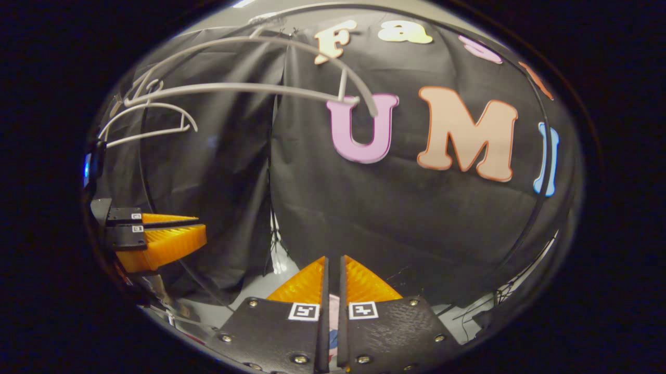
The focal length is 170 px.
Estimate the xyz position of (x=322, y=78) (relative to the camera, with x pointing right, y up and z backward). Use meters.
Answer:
(-0.050, 0.556, -0.560)

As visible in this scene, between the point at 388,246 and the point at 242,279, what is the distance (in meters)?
1.036

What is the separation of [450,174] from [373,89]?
1.324 ft

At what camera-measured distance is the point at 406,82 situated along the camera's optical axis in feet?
1.252

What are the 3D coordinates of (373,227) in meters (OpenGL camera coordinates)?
(0.151, -0.156, -0.602)

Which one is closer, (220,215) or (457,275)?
(457,275)

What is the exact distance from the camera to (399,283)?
0.587m

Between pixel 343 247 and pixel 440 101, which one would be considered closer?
pixel 440 101

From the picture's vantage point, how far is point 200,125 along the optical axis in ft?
1.534

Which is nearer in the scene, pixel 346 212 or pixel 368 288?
pixel 368 288

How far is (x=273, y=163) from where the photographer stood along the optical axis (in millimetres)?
810

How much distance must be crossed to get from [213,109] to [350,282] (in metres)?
0.805

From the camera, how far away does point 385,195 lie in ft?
1.809

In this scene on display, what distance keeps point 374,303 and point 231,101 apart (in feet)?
2.795

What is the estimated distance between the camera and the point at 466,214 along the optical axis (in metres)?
0.400

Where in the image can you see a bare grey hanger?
(234, 88)

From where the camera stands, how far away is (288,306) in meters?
0.061

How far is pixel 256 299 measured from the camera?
0.203 feet
